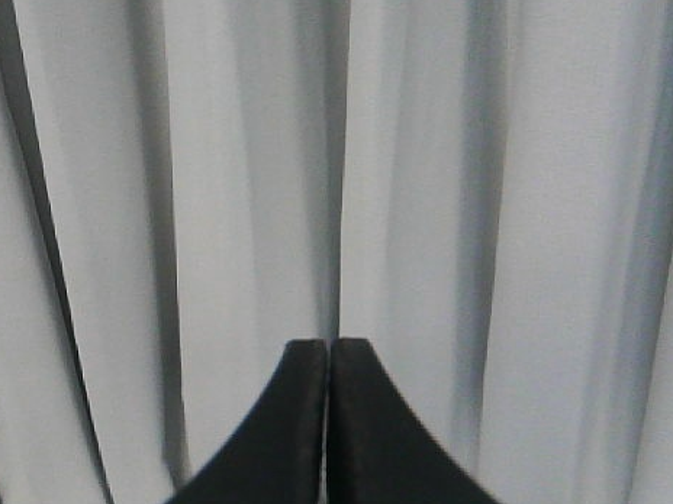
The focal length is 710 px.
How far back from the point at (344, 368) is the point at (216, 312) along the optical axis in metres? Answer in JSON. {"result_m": 0.447}
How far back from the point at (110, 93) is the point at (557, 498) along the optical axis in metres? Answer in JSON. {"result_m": 0.108}
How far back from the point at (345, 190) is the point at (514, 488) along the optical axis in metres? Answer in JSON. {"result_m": 0.101}
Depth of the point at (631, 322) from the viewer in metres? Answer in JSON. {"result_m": 0.550}
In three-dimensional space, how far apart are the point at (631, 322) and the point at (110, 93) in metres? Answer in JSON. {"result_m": 0.417}
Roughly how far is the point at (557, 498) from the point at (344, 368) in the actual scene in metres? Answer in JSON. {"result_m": 0.559}
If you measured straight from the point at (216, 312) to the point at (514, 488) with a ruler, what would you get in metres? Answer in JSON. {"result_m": 0.284}
